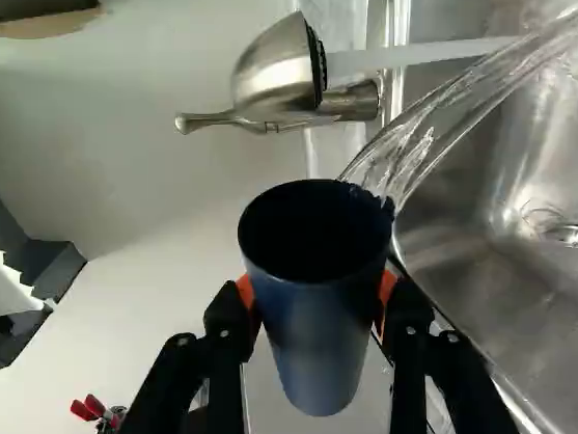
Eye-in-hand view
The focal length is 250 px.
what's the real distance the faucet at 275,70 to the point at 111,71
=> 35.3 centimeters
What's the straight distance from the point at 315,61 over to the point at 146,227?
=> 45.4 centimeters
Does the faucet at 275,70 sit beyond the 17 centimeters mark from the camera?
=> No
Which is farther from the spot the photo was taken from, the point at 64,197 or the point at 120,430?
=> The point at 64,197
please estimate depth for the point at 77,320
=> 52.3 centimeters
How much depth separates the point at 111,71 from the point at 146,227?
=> 10.6 centimeters
